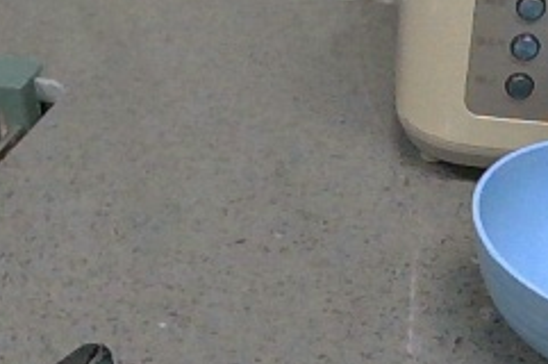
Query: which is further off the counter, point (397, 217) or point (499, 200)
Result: point (499, 200)
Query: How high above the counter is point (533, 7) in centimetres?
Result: 10.7 centimetres
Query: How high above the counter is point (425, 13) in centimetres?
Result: 9.5 centimetres
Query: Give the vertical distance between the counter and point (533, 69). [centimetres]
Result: 7.5 centimetres
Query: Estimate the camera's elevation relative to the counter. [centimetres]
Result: 25.5 centimetres
